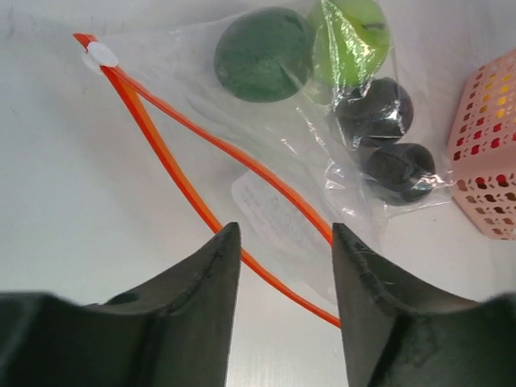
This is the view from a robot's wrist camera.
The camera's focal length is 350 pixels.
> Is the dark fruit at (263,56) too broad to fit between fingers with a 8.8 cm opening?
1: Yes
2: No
2
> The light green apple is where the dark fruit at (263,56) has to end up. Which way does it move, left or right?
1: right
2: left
1
